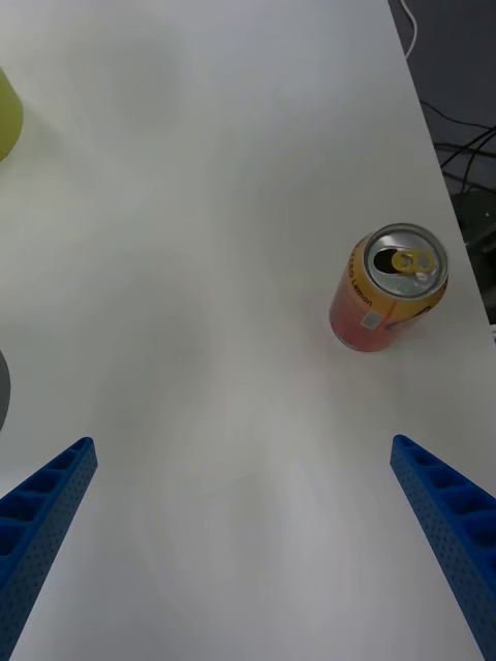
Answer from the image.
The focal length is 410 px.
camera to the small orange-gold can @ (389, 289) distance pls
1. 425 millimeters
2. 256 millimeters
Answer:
2
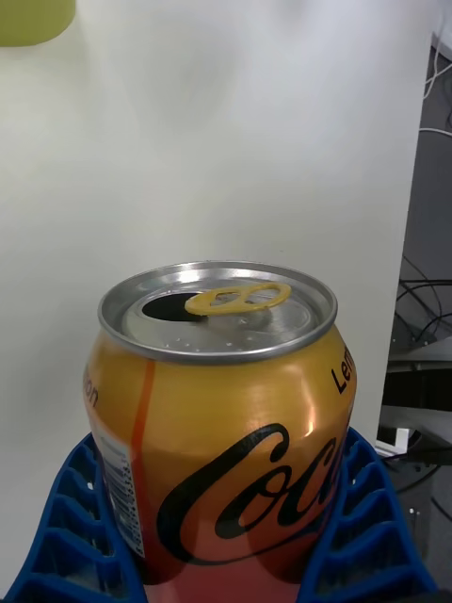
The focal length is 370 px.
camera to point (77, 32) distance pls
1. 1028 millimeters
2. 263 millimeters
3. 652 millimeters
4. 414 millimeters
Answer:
4
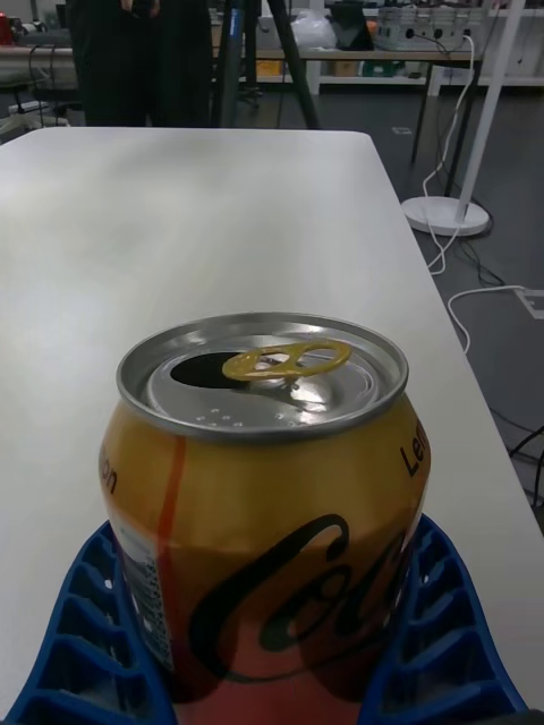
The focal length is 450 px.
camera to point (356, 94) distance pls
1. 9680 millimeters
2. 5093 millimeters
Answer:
2
